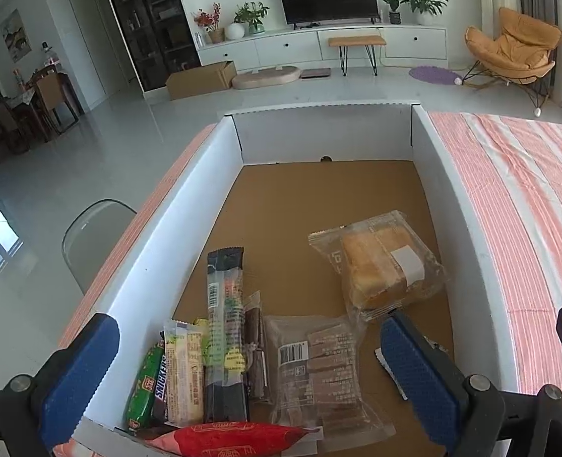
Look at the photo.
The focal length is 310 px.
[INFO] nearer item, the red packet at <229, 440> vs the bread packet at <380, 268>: The red packet.
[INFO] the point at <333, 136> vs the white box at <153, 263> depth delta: 161 mm.
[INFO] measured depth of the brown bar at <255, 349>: 273 mm.
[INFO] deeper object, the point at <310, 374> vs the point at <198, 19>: The point at <198, 19>.
